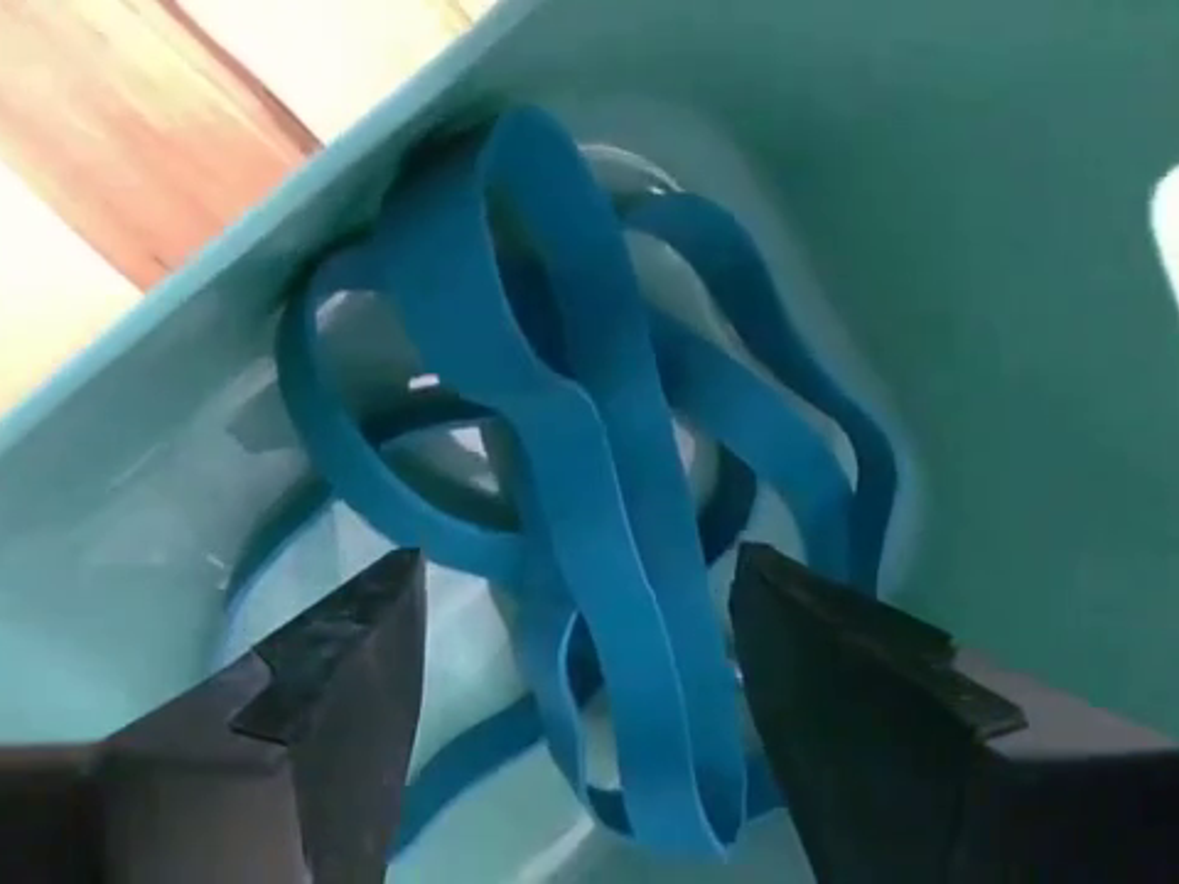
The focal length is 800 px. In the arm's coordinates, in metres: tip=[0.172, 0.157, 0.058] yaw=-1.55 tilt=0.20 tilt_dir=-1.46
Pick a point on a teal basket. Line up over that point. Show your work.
Teal basket: pixel (937, 143)
Where the gripper would land: (511, 441)
Gap right in the image ≈ 0.058 m
Gap up in the image ≈ 0.057 m
Image right, in the arm's axes = (cos(yaw), sin(yaw)) = (cos(-1.55), sin(-1.55)) = (0.021, -1.000)
Image up, in the arm's axes = (-sin(yaw), cos(yaw)) = (1.000, 0.021)
Move = gap right · image right + gap up · image up = 0.058 · (0.021, -1.000) + 0.057 · (1.000, 0.021) = (0.058, -0.057) m
Target = tip + move = (0.172, 0.157) + (0.058, -0.057) = (0.230, 0.100) m
Distance to move = √(0.058² + (-0.057)²) = 0.081 m
Lined up before moving (within 0.02 m)? 0.081 ≥ 0.02, so no
